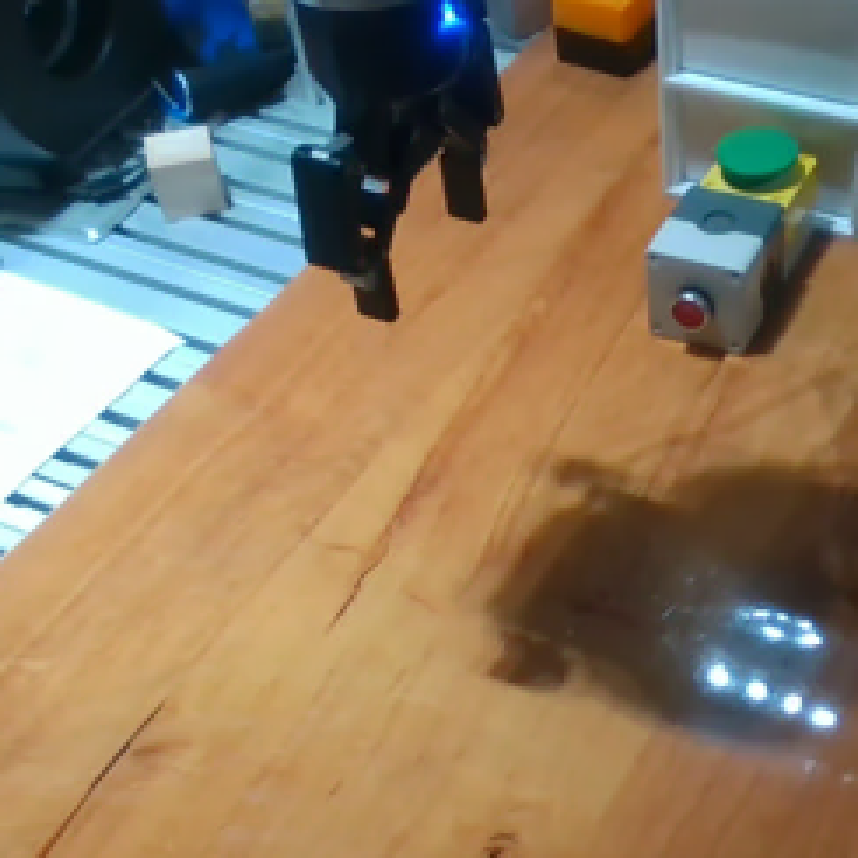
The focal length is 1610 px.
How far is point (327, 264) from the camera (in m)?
0.76
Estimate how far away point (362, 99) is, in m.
0.73
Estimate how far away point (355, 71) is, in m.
0.72
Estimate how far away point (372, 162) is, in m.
0.75
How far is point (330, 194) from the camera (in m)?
0.73
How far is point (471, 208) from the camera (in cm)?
85.7
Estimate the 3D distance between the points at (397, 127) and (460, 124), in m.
0.05
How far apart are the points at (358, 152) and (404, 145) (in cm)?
2.4
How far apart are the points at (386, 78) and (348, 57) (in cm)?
1.9
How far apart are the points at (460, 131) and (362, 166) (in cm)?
5.9
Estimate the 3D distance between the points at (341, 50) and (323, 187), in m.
0.06
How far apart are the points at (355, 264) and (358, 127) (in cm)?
6.2
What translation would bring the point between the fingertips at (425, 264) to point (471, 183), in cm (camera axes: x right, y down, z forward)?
2.3, -4.3, 0.5
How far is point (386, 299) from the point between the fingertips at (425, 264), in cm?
5.2
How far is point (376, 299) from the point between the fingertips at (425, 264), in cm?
5.6
